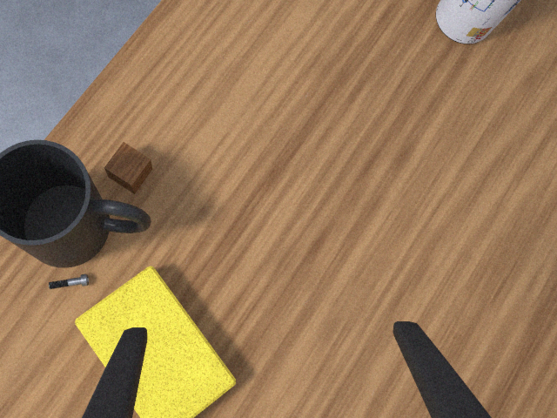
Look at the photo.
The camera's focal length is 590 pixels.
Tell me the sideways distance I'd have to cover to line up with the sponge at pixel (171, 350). 0.050 meters to the left.
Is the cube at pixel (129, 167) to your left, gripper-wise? Yep.
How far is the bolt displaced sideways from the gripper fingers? 0.130 meters to the left.
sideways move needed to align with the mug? 0.151 meters to the left.
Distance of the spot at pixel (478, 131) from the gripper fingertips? About 0.437 meters.
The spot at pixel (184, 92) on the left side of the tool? Yep.
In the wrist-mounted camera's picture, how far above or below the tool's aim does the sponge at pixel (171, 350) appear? 0.173 meters down.
